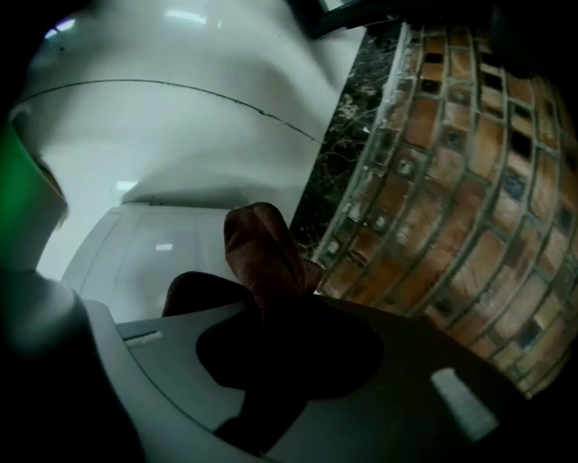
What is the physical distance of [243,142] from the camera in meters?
0.21

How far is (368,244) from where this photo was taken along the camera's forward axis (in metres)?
0.24

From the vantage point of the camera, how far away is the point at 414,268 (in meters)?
0.17

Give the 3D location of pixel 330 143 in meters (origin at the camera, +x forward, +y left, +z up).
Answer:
(0.284, -0.091, 0.198)

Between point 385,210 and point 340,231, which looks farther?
point 340,231

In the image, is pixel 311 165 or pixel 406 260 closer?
pixel 406 260

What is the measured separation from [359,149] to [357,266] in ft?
0.77

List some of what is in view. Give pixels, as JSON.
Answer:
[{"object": "cloth", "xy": [263, 257]}]

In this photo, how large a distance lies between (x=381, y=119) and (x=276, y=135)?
0.698ft

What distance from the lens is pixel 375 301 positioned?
0.22m

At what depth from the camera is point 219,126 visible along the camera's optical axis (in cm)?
17.8

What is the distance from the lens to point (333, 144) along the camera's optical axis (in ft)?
0.91

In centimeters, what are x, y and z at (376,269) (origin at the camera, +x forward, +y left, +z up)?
(22.7, -16.0, -7.8)

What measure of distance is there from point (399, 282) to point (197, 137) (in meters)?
0.42

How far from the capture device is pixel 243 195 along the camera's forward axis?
0.886 feet

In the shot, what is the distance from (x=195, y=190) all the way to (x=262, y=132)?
0.531 ft

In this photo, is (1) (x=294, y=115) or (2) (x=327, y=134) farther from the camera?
(2) (x=327, y=134)

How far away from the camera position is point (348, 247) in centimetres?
27.3
